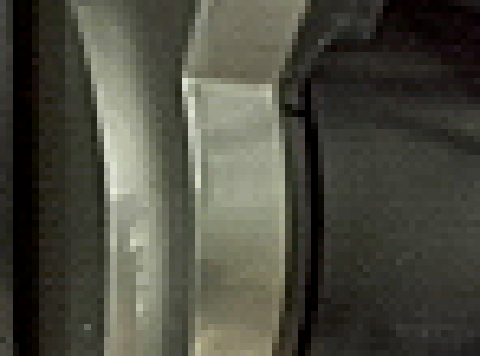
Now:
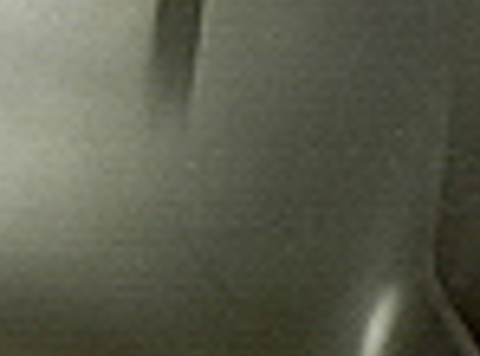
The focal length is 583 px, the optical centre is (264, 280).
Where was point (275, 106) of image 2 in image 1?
out of view
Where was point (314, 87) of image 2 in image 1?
out of view
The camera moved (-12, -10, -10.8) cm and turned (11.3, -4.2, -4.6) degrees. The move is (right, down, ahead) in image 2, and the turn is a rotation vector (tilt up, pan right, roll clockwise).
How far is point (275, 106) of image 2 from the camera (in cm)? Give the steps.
Match in image 1: out of view, so can't triangulate
Estimated depth ≈ 21.8 cm
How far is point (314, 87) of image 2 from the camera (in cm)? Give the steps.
Match in image 1: out of view, so can't triangulate
Estimated depth ≈ 22.5 cm
